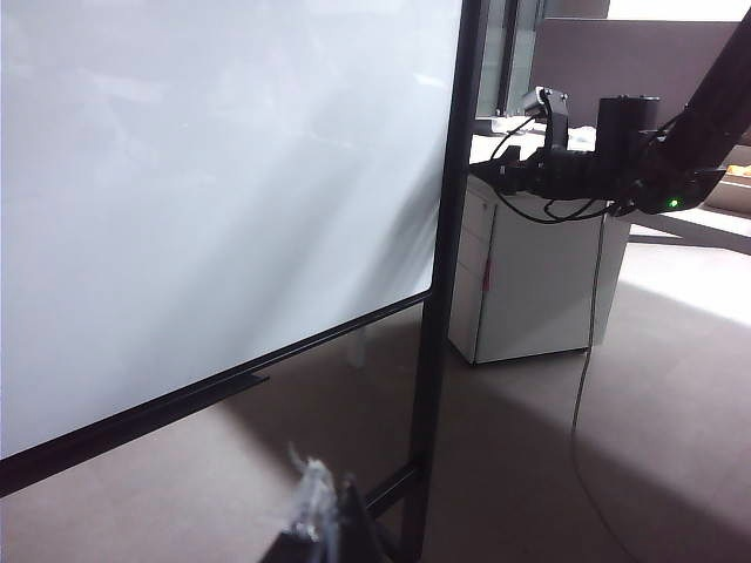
required lateral move for the whiteboard seen at (223, 167) = left
the whiteboard seen at (223, 167) distance along gripper axis (mm) = 401
